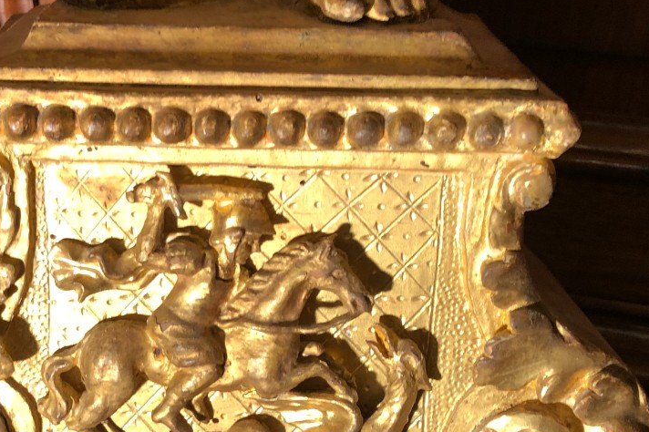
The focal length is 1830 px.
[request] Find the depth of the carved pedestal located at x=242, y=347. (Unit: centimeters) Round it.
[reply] 59 cm
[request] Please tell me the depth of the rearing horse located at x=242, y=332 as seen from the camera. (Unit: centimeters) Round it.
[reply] 59 cm
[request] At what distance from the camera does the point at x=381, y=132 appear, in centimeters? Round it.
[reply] 56 cm
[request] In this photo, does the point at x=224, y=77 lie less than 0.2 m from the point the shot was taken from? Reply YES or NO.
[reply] NO
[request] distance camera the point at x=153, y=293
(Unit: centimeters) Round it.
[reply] 59 cm
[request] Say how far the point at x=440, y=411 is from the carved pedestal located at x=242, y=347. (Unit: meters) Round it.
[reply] 0.07 m
